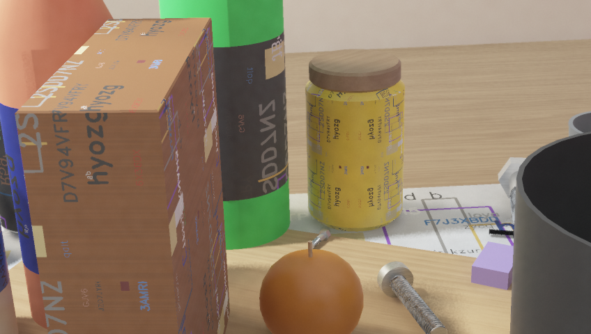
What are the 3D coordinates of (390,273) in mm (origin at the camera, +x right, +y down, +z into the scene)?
(63, 71, 609)

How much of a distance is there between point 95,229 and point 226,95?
25.5cm

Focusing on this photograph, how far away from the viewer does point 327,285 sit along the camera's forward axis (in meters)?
0.54

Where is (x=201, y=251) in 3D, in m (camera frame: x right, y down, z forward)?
(-0.050, 0.045, 0.487)

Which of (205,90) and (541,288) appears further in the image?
(205,90)

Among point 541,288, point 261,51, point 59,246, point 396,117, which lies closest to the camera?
point 59,246

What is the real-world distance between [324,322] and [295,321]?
0.65 inches

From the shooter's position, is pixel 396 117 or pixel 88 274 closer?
pixel 88 274

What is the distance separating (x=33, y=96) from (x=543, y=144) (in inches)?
92.12

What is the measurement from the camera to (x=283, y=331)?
54.1cm

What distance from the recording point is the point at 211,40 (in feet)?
1.74

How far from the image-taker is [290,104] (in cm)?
297.8

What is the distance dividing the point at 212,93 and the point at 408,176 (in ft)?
6.26

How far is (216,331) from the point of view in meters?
0.54

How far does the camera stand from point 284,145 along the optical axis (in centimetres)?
68.7

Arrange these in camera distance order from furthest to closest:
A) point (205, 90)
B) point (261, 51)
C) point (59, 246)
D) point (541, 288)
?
point (261, 51) → point (205, 90) → point (541, 288) → point (59, 246)

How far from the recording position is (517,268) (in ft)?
1.66

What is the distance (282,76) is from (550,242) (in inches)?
10.70

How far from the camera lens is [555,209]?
1.885 ft

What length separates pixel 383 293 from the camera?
2.042 feet

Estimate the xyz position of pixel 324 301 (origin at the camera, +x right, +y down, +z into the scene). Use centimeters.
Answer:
(1.7, 7.8, 53.2)

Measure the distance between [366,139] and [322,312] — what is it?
0.609 feet

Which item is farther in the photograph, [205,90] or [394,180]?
[394,180]
